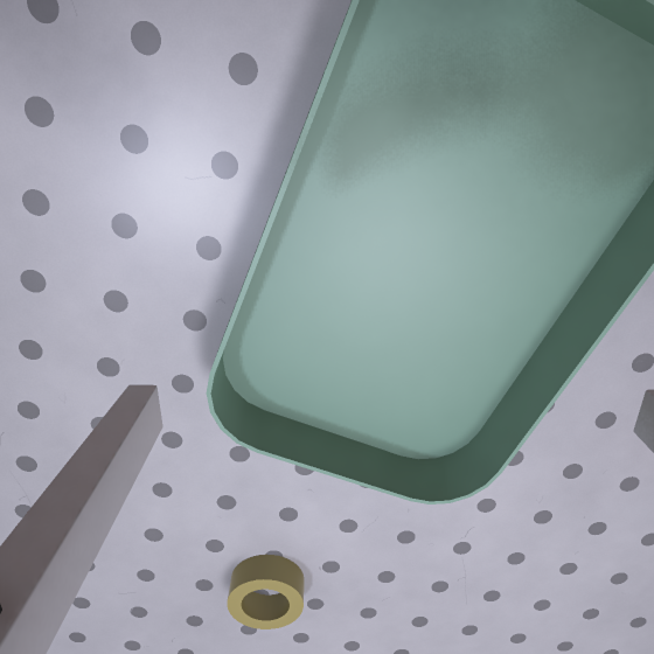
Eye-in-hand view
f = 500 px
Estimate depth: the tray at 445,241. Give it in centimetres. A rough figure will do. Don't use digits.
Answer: twenty-four centimetres
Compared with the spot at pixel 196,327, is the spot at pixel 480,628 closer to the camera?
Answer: no
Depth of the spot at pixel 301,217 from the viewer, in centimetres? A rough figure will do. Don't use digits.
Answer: twenty-four centimetres
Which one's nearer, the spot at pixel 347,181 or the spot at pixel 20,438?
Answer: the spot at pixel 347,181
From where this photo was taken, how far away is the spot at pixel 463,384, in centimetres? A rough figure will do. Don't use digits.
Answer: twenty-eight centimetres
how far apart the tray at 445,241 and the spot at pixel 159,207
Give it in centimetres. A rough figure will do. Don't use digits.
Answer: fourteen centimetres
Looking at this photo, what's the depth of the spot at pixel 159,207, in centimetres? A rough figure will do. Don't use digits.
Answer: twenty-three centimetres
